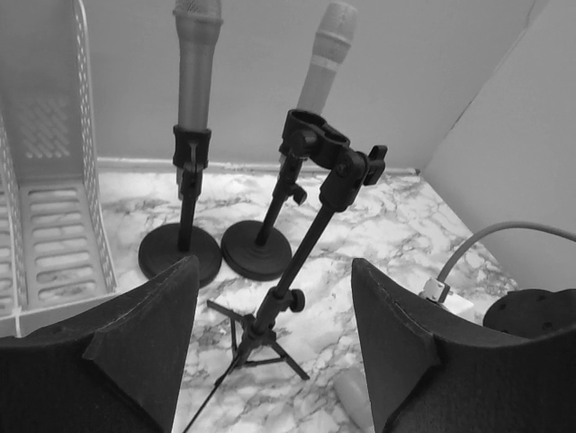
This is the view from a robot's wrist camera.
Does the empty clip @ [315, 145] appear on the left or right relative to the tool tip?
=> right
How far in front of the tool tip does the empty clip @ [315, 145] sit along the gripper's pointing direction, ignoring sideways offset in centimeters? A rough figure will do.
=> 10
